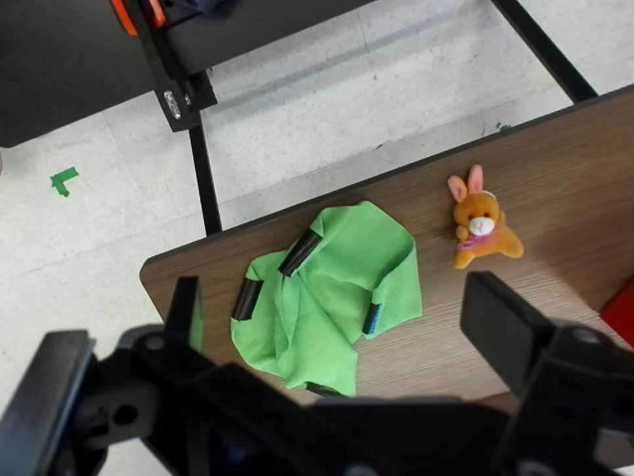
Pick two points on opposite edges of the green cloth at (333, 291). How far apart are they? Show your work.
Physical span ≈ 20.9 cm
Opposite edges: (267, 372), (393, 219)
Apparent span = √((393 - 267)² + (372 - 219)²) = 198 px
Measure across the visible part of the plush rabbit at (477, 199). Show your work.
Physical span ≈ 7.8 cm
Opposite edges: (471, 167), (488, 254)
Apparent span = √((488 - 471)² + (254 - 167)²) = 89 px
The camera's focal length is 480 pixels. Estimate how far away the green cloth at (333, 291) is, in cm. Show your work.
Depth = focal length · physical span / apparent span = 480 · 20.9 / 198 = 50.7 cm
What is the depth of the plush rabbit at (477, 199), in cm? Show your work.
Depth = focal length · physical span / apparent span = 480 · 7.8 / 89 = 42.1 cm
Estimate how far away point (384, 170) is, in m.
1.18
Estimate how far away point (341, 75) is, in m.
1.10
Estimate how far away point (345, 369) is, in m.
0.50
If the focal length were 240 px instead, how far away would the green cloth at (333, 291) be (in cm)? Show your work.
Depth = focal length · physical span / apparent span = 240 · 20.9 / 198 = 25.3 cm
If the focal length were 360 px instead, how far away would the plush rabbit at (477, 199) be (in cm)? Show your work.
Depth = focal length · physical span / apparent span = 360 · 7.8 / 89 = 31.6 cm
